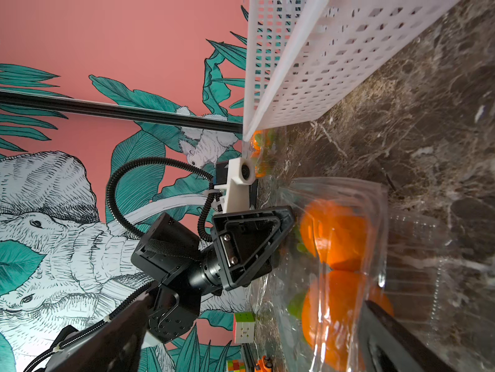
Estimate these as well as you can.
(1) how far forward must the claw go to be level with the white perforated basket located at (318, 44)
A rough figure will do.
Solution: 10 cm.
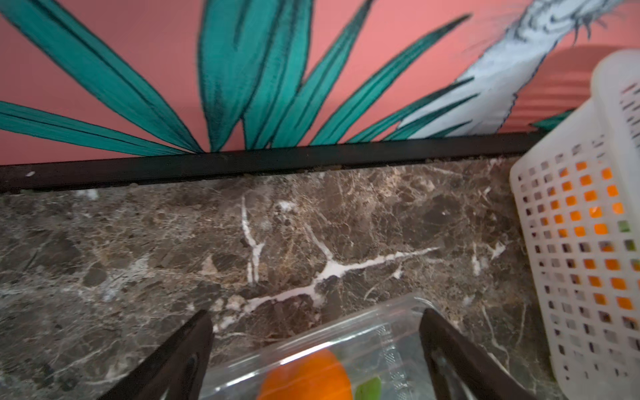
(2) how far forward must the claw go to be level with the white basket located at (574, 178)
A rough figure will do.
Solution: 9 cm.
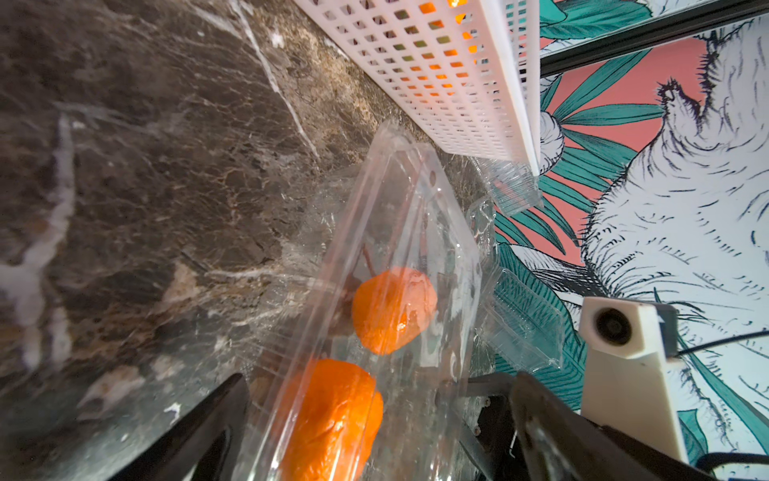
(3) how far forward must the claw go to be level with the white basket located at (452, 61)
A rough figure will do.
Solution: 12 cm.
